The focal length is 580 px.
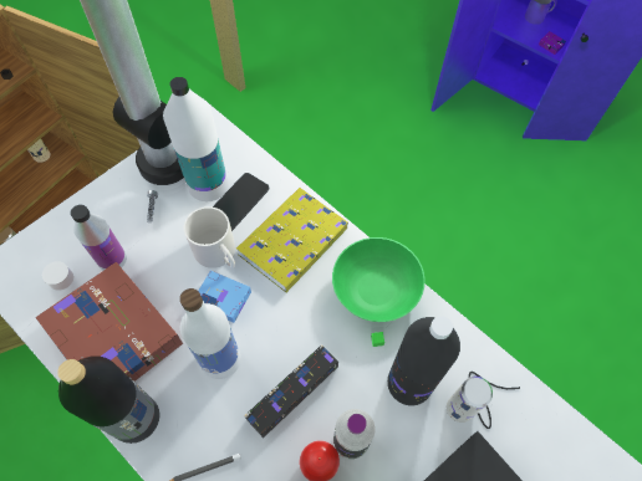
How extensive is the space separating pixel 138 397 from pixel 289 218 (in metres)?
0.47

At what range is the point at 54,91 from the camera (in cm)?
169.4

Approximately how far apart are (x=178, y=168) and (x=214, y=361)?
47.6 cm

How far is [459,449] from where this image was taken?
39.12 inches

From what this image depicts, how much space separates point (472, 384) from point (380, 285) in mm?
303

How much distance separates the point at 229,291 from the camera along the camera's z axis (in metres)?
1.14

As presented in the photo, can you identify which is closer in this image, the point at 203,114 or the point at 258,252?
the point at 203,114

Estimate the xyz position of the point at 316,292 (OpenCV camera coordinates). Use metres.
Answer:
(-0.009, 0.106, 1.171)

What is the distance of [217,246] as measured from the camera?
44.32 inches

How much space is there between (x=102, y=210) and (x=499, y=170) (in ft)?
5.64

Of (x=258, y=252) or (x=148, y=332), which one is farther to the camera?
(x=258, y=252)

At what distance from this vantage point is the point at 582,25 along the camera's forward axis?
1980 mm

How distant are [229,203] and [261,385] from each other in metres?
0.41

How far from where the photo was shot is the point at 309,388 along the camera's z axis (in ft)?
3.42

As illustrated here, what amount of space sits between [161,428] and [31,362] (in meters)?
1.22

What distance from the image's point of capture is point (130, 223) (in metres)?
1.25

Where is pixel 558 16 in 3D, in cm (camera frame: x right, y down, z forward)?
(101.6, -96.0, 245.8)

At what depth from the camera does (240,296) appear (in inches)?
44.74

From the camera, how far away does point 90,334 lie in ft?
3.50

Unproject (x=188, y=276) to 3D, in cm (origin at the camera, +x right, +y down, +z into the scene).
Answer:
(-26.9, 7.4, 118.6)
